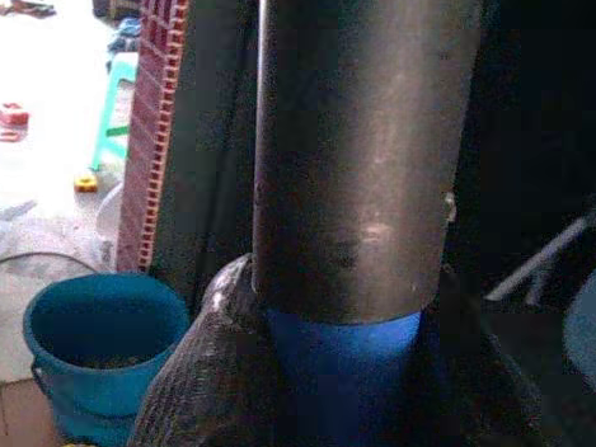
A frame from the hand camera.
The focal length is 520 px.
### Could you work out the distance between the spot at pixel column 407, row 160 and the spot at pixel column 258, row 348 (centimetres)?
2.8 centimetres.

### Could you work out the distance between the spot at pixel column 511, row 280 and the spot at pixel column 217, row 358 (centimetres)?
104.4 centimetres.

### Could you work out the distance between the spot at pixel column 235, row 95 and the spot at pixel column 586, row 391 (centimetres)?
74.1 centimetres.

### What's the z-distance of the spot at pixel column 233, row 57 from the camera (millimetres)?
885 millimetres.

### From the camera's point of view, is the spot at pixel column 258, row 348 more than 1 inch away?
Yes.

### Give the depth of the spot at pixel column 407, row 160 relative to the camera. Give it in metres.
0.058 metres.

